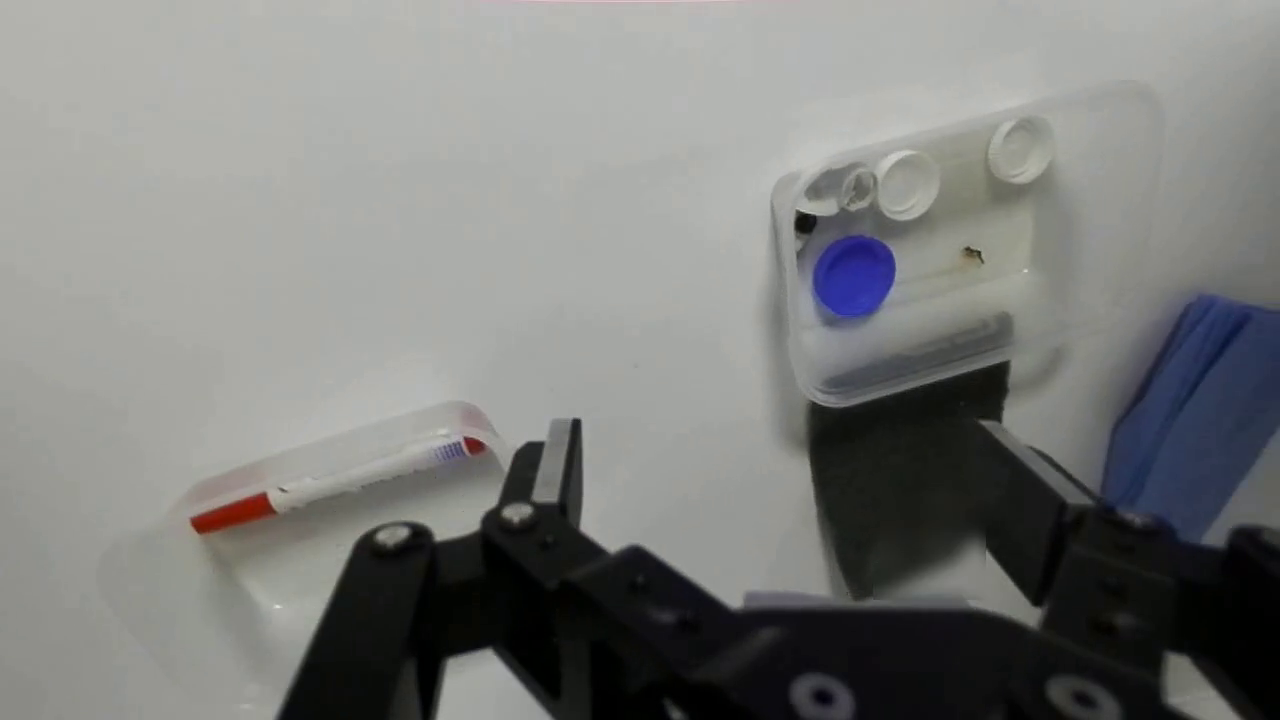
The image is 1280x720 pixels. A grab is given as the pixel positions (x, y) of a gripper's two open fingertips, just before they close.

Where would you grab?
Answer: [[330, 420], [354, 497]]

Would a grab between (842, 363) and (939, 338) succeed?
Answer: No

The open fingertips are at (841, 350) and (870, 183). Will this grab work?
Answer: No

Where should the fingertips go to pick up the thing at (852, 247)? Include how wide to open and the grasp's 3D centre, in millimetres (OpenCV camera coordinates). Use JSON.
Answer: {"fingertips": [[796, 277], [899, 260]], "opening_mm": 54, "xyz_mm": [100, -46, 354]}

